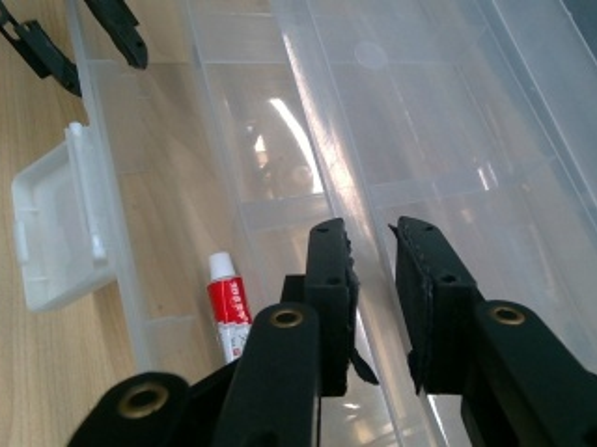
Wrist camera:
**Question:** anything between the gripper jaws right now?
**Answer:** No, nothing is held between them.

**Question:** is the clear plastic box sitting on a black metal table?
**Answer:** No, the surface under it is light brown with a wood grain look.

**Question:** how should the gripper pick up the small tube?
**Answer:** Grip it gently around the body so it doesn't get squeezed or burst.

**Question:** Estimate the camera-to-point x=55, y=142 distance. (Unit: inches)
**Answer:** 10.8 inches

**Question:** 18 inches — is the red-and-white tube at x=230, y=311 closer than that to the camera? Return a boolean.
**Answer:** true

